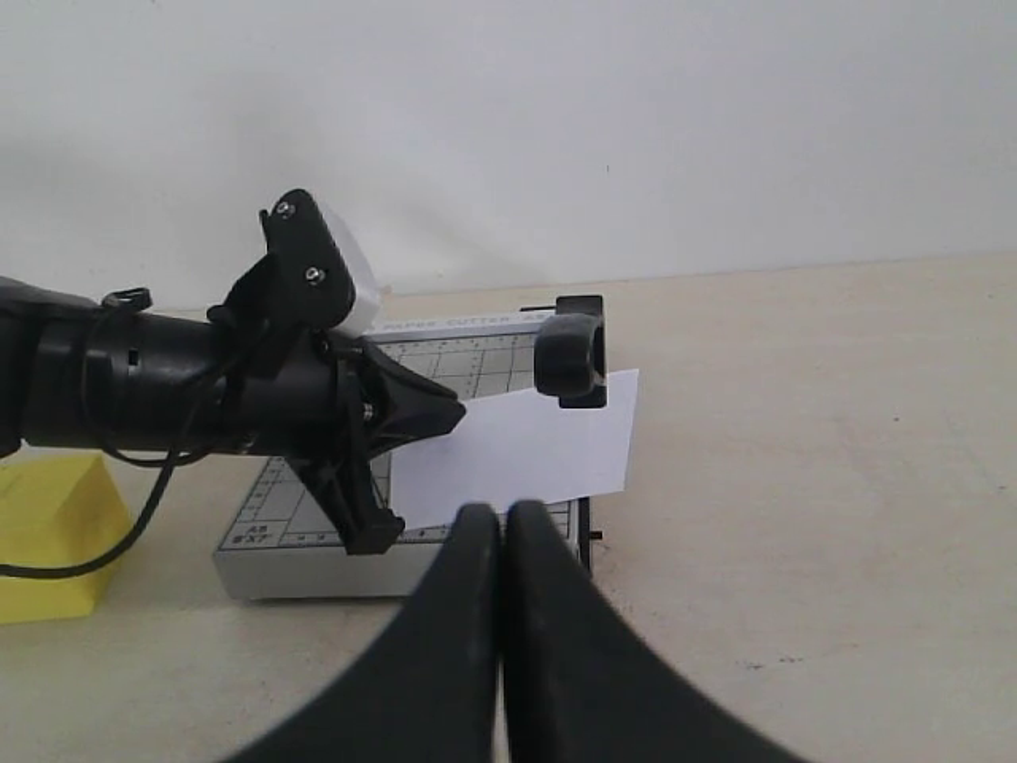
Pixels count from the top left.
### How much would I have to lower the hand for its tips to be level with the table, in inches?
about 8.1 in

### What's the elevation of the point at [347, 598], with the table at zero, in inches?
about 0.0 in

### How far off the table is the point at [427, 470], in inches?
about 2.5 in

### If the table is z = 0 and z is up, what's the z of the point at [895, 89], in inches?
about 5.6 in

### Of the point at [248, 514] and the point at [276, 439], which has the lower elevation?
the point at [248, 514]

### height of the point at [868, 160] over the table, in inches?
about 3.5 in

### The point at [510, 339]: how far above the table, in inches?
about 1.5 in

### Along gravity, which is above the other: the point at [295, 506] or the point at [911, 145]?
the point at [911, 145]

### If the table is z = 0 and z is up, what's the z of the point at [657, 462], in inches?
about 0.0 in

